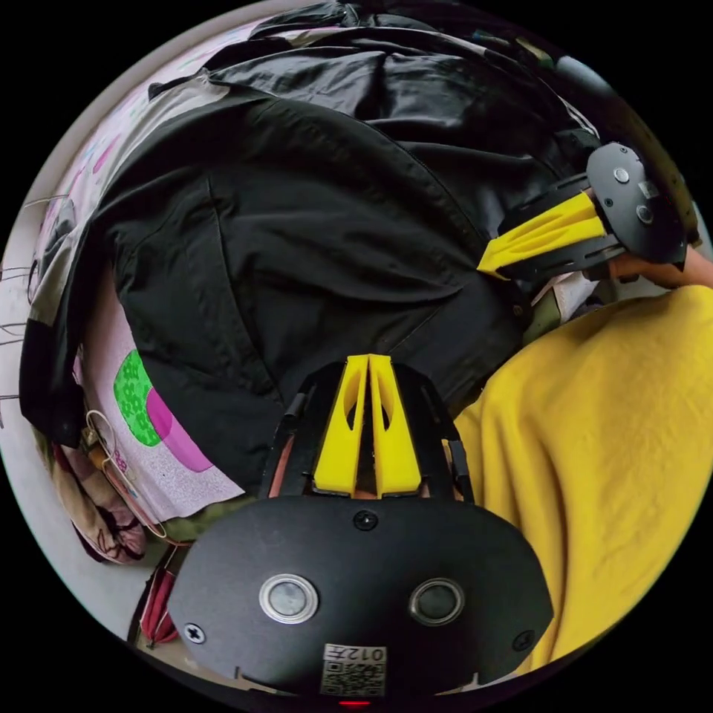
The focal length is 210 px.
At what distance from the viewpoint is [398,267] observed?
0.549ft

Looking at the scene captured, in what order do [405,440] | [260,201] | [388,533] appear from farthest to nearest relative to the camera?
[260,201] > [405,440] > [388,533]

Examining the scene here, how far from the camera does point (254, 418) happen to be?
0.591 ft

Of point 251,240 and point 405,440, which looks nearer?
point 405,440

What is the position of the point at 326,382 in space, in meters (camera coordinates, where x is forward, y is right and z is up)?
(0.100, -0.016, -0.009)

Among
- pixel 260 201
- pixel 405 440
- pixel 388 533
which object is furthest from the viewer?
pixel 260 201

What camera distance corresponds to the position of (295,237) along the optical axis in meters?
0.155

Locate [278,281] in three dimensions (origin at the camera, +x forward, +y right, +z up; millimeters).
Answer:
(162, -69, 68)

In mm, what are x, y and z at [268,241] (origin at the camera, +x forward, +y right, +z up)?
(153, -79, 105)

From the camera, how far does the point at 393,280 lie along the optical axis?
0.556 feet

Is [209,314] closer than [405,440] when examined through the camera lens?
No

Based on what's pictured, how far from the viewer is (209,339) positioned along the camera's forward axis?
165 millimetres

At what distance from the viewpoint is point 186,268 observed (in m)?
0.150

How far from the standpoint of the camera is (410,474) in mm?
63

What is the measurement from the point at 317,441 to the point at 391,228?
0.175 metres

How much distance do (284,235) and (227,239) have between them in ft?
0.187

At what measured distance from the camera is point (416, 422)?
0.081 meters

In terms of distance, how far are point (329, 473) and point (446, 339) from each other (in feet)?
0.513

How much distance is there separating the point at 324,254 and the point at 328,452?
15.3 cm

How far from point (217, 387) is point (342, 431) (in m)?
0.163

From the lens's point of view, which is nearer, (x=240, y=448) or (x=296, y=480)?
(x=296, y=480)

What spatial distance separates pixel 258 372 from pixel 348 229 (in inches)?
5.79

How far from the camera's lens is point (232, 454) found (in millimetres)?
180
